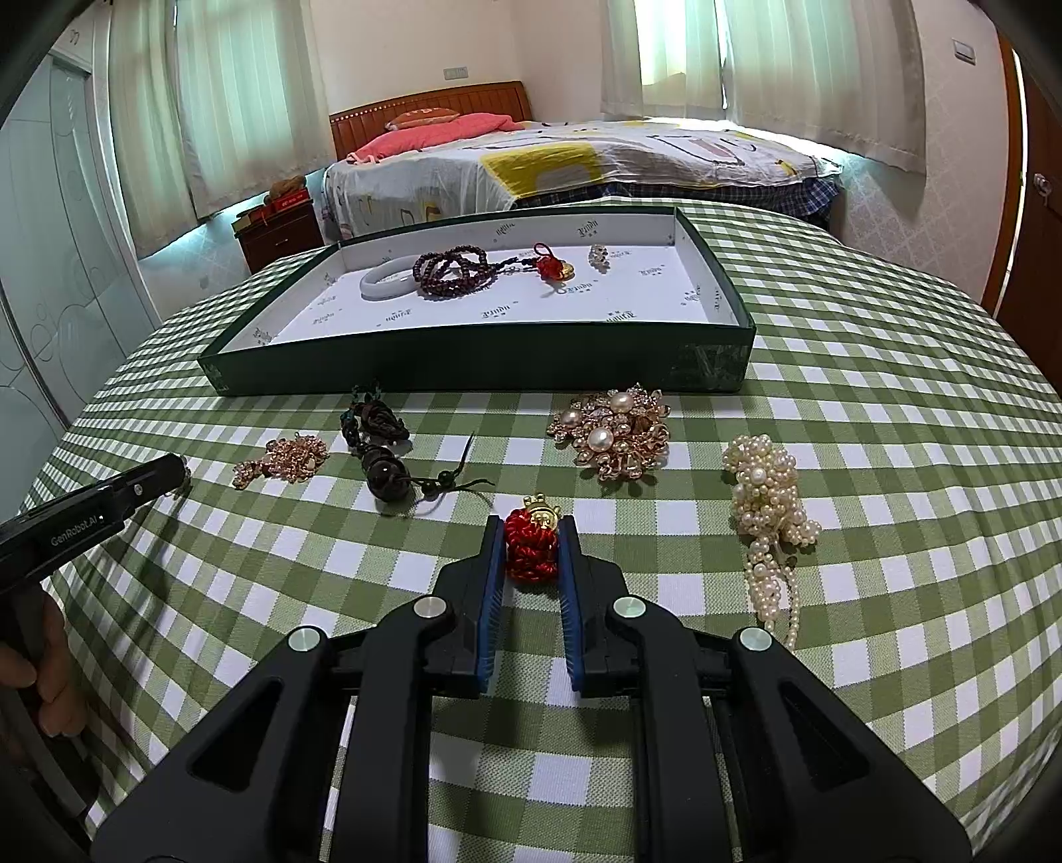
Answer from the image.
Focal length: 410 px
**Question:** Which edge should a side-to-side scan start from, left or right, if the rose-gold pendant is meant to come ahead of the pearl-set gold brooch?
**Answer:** Left

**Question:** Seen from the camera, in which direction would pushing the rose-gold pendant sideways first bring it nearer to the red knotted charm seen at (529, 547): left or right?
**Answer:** Right

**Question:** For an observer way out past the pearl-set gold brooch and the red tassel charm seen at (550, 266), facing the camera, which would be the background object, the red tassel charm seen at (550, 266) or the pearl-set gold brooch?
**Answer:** The pearl-set gold brooch

